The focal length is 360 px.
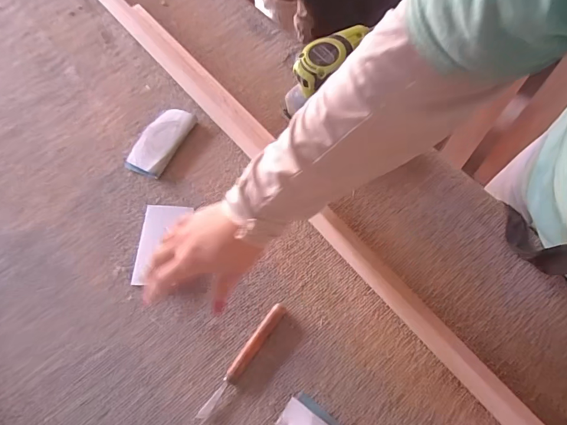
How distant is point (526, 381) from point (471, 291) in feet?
0.375

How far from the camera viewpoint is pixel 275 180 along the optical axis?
32.3cm

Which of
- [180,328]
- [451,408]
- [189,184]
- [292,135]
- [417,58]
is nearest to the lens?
[417,58]

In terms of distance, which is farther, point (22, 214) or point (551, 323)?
point (22, 214)

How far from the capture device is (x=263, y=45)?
641 millimetres

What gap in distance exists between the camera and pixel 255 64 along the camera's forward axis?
0.629 meters

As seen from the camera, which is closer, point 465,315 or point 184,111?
point 465,315

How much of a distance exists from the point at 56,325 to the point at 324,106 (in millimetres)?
444

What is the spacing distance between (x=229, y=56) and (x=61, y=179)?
1.074 ft

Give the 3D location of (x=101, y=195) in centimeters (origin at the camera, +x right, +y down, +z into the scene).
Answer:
(-26.0, -2.3, 56.6)

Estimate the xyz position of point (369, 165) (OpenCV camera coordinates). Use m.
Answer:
(0.078, -0.042, 0.317)

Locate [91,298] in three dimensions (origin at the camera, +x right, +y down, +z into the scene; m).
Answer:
(-0.248, 0.114, 0.506)

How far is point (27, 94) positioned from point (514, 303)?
2.652 ft

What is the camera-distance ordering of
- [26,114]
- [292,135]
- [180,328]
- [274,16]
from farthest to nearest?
1. [274,16]
2. [26,114]
3. [180,328]
4. [292,135]

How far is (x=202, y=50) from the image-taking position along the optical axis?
0.652 m

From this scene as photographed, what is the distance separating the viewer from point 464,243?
0.448m

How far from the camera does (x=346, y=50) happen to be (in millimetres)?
448

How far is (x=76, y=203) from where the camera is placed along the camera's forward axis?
567 millimetres

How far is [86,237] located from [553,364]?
62.3cm

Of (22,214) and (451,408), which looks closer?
(451,408)

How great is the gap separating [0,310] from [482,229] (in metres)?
0.642

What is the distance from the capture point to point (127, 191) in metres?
0.564

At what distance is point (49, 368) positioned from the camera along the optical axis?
1.564 ft
